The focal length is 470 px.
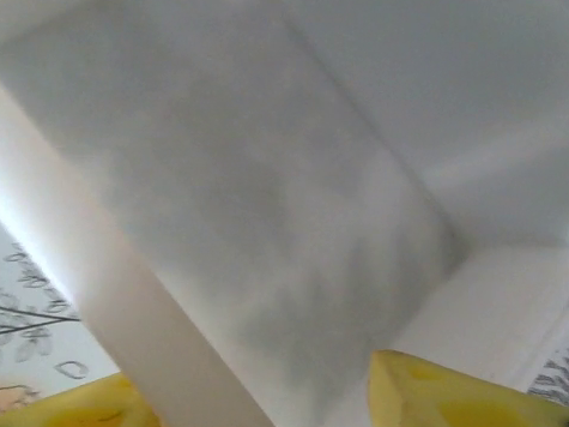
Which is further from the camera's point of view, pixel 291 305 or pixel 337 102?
pixel 337 102

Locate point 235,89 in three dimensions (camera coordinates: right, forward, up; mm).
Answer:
(-16, 154, 41)

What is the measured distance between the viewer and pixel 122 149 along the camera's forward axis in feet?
0.452

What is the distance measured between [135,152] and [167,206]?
0.062ft

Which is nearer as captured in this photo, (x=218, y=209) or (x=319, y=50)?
(x=218, y=209)

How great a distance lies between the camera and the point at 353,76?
0.564 feet

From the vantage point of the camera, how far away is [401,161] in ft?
0.564

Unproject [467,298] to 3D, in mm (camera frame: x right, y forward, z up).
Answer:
(63, 162, -29)

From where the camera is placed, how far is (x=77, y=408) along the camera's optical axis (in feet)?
0.233

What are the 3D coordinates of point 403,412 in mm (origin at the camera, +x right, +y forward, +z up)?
(18, 72, -30)

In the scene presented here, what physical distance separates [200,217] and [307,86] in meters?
0.061

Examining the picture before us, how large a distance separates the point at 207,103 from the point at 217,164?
2.1 cm

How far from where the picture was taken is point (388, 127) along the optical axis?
6.81 inches

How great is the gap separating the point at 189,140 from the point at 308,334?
0.071m

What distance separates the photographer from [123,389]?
0.075 metres

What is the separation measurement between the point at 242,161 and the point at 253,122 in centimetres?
1.4

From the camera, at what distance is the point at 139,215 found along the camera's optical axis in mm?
136

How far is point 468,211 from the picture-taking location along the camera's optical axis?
17.3 cm

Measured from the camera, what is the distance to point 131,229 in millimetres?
134

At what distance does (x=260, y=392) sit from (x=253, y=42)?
0.114 meters
